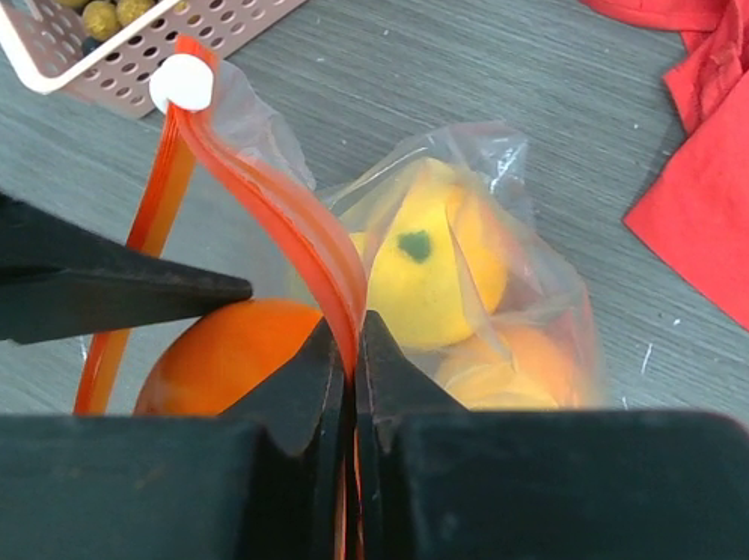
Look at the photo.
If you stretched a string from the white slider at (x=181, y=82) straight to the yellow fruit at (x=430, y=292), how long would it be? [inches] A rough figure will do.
Roughly 6 in in a straight line.

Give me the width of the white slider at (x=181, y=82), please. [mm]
It measures about 17 mm.

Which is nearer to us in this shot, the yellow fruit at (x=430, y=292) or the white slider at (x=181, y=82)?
Looks like the white slider.

